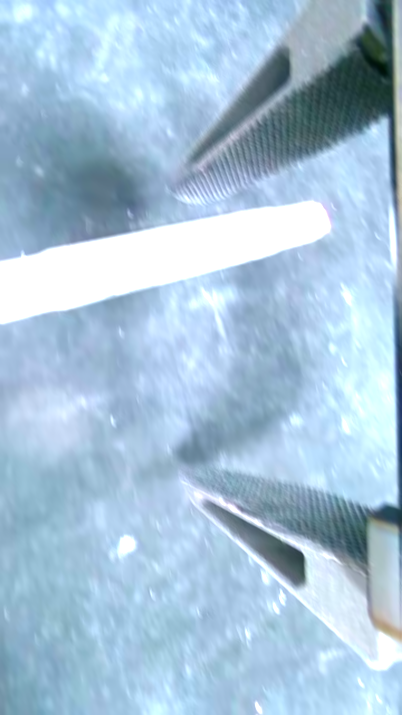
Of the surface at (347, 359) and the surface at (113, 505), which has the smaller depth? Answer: surface at (113, 505)
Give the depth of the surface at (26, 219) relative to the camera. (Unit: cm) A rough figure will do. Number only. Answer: 12
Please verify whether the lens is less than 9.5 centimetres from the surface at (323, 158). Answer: No
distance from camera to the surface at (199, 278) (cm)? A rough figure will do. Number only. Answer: 14
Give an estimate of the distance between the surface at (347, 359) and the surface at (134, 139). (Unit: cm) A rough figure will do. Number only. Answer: 13
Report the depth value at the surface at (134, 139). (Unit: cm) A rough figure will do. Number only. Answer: 14
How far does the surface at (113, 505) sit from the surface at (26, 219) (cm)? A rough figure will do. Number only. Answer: 10
